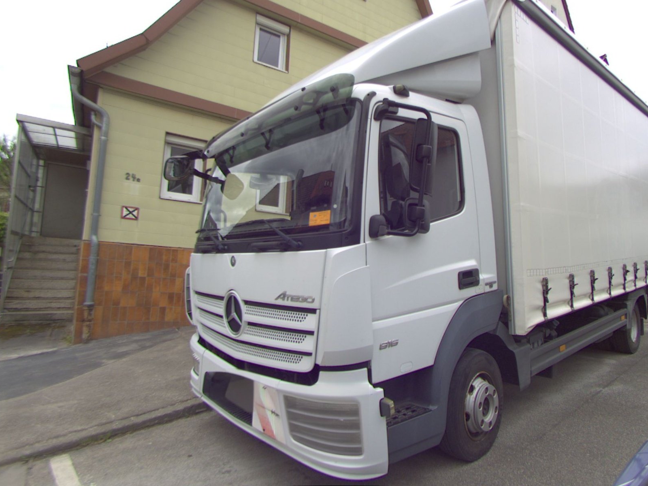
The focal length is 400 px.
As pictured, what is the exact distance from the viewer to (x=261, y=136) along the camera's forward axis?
3.05m

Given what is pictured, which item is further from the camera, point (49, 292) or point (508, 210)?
point (49, 292)

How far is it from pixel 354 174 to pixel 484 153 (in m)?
1.48

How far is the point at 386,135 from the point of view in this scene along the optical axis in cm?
232

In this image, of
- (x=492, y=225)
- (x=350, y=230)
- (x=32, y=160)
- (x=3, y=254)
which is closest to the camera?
(x=350, y=230)

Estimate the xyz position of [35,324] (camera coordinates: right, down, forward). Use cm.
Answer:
(-558, 152, 806)

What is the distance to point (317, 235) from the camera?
7.59 ft

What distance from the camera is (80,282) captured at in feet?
21.5

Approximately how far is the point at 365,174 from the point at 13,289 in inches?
364

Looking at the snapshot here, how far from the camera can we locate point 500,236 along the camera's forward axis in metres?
3.22

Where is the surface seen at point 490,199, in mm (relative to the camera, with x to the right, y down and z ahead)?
(1271, -316, 3003)

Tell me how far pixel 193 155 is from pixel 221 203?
477 mm

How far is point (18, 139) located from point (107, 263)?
12.3 feet

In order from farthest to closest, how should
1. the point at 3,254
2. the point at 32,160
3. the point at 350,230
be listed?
the point at 32,160 > the point at 3,254 > the point at 350,230

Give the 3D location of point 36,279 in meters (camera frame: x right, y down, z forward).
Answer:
(-6.27, 0.76, 9.05)

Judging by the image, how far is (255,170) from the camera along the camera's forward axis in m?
4.11

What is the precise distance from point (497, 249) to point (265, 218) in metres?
1.91

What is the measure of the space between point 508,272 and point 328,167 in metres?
2.17

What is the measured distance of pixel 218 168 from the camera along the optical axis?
388 cm

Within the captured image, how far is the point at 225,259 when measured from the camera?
299 centimetres

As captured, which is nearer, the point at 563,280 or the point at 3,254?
the point at 563,280

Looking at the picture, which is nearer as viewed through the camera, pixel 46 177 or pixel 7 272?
pixel 7 272

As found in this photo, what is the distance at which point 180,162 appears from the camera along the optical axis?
133 inches
